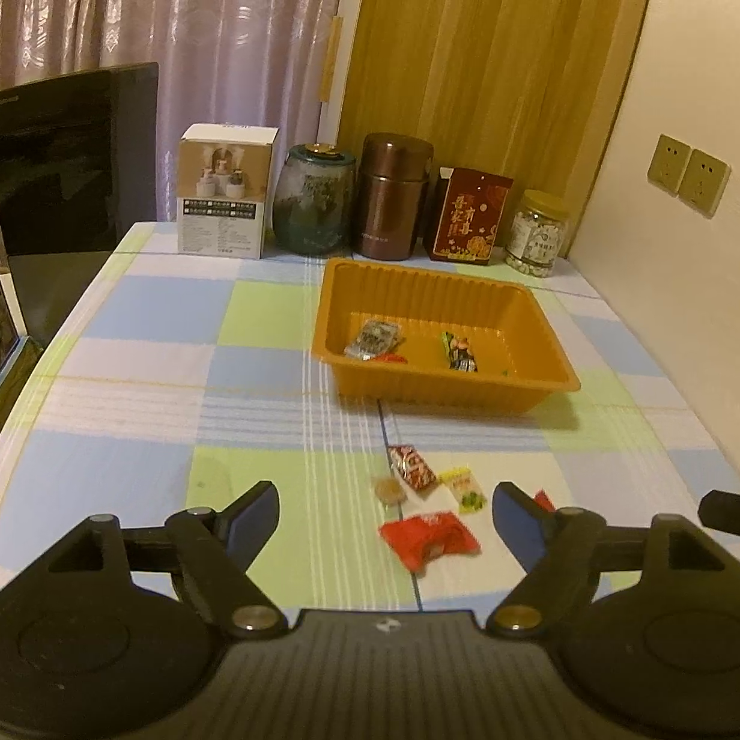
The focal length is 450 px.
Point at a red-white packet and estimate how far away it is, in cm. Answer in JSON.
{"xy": [412, 469], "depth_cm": 37.7}
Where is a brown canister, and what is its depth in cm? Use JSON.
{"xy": [393, 199], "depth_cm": 64.5}
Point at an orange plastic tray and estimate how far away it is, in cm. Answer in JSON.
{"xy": [549, 385], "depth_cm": 42.2}
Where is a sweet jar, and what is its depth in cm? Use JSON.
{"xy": [537, 235], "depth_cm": 72.1}
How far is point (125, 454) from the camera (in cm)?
34.2
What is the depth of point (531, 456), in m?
0.43
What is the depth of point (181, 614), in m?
0.06
